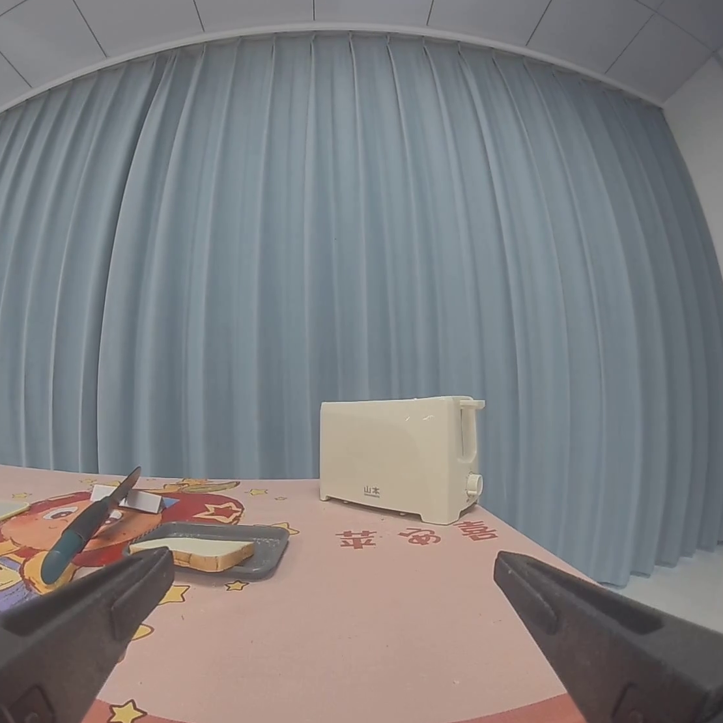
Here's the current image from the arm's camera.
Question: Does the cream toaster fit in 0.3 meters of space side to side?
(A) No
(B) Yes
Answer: (B)

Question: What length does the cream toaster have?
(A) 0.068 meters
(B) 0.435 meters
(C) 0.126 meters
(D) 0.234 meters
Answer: (D)

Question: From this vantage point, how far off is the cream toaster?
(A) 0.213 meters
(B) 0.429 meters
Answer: (B)

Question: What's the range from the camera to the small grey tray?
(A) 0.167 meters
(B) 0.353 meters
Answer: (B)

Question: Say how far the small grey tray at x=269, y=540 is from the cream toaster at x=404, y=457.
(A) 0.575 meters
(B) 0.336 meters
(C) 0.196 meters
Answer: (C)

